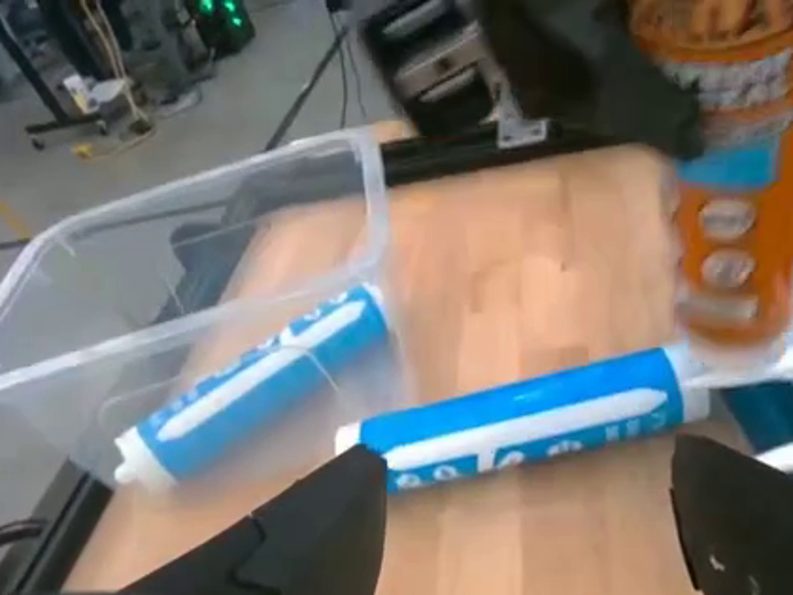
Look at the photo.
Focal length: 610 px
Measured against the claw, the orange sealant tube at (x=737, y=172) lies right.
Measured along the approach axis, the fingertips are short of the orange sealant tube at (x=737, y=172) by 0.070 meters.
